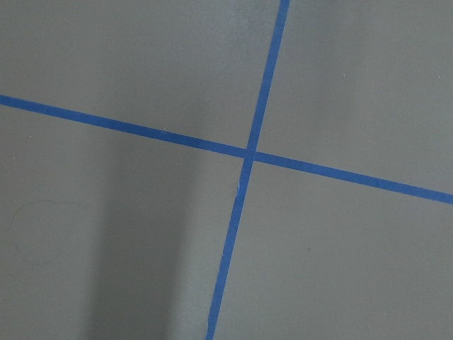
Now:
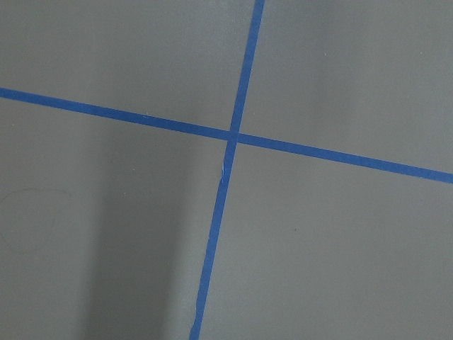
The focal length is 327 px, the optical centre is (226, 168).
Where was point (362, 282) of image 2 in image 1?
[373, 302]
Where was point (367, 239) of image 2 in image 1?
[379, 259]
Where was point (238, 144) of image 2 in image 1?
[254, 162]
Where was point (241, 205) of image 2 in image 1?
[256, 223]
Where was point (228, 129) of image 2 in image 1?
[245, 147]
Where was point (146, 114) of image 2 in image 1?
[164, 129]
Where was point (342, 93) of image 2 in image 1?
[359, 115]
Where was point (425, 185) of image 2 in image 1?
[438, 208]
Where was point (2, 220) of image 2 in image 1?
[16, 231]
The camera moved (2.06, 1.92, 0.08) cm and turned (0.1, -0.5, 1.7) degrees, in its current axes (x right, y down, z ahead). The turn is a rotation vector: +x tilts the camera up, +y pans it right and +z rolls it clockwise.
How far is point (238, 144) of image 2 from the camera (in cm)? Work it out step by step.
In image 1: (254, 162)
Lens distortion: small
With the camera's turn undone = (254, 162) rotated by (-0.1, 0.5, -1.7) degrees = (257, 162)
Shift in x = 257 - 238 = 19 px
Pixels from centre = 257 - 226 = 31 px
Depth = (focal length × move right - pixels from centre × move ahead) / shift = (327 × 2.06 - 31 × 0.08) / 19 = (673.62 - 2.48) / 19 = 671.14 / 19 = 35.3 cm
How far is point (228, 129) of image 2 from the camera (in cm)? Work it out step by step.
In image 1: (245, 147)
Lens distortion: small
With the camera's turn undone = (245, 147) rotated by (-0.1, 0.5, -1.7) degrees = (247, 147)
Shift in x = 247 - 228 = 19 px
Pixels from centre = 247 - 226 = 21 px
Depth = (focal length × move right - pixels from centre × move ahead) / shift = (327 × 2.06 - 21 × 0.08) / 19 = (673.62 - 1.68) / 19 = 671.94 / 19 = 35.4 cm
